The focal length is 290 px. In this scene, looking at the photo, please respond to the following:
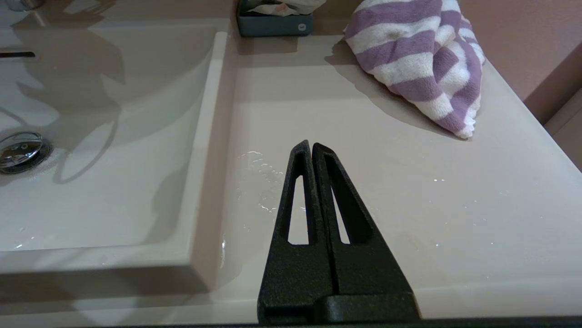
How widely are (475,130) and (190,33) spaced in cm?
36.2

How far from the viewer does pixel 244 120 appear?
35.5 centimetres

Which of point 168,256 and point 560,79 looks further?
point 560,79

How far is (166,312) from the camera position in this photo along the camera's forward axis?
0.228 metres

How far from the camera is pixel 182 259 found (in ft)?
0.661

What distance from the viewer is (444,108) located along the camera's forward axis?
0.321 m

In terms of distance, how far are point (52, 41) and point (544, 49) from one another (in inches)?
30.15

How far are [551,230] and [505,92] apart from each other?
0.194m

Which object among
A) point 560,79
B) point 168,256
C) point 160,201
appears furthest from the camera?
point 560,79

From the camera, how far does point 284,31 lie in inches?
17.37

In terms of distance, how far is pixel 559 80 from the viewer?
1.806ft

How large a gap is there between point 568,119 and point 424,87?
1.581ft

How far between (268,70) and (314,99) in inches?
3.48

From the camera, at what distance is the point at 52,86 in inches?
16.17

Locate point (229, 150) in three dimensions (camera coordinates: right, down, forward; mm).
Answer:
(-70, -17, 328)

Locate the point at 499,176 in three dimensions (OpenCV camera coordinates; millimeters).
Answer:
(210, 12, 295)

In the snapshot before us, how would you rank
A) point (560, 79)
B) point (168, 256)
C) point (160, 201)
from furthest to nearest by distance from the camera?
point (560, 79)
point (160, 201)
point (168, 256)

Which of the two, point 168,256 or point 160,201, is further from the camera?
point 160,201

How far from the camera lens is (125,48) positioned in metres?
0.382

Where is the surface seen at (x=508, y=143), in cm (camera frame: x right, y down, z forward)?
(23.9, -2.4, 32.0)

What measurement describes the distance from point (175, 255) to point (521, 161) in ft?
1.135

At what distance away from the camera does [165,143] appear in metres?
0.355
